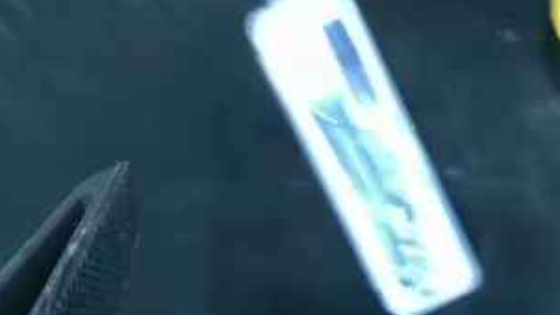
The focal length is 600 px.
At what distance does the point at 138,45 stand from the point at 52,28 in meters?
0.029

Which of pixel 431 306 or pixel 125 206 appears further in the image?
pixel 431 306

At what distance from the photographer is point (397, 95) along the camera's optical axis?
0.220 m

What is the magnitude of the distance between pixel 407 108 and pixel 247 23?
65 mm

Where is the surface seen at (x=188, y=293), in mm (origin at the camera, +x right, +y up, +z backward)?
(-35, -53, -232)

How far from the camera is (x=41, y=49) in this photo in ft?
0.694

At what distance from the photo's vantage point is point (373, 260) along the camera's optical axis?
229 mm

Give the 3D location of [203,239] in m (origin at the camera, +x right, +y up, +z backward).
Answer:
(-0.029, -0.032, -0.228)

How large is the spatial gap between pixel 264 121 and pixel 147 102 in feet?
0.137

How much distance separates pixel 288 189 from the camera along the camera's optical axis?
0.741ft

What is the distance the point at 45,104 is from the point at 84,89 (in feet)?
0.048

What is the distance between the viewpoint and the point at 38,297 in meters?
0.087

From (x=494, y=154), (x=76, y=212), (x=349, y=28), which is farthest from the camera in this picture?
(x=494, y=154)

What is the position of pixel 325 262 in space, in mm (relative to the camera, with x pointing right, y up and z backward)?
(18, -41, -233)

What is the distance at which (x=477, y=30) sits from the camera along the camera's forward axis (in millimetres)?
217

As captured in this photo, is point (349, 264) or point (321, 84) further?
point (349, 264)

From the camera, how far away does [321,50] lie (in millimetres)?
205

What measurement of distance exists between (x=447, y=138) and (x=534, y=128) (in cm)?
3.4

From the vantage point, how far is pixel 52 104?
8.47 inches

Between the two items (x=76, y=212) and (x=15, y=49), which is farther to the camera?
(x=15, y=49)

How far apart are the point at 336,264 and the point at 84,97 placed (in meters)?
0.112

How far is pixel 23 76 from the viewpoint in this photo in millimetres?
213

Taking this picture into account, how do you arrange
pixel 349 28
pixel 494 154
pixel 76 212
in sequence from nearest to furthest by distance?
1. pixel 76 212
2. pixel 349 28
3. pixel 494 154
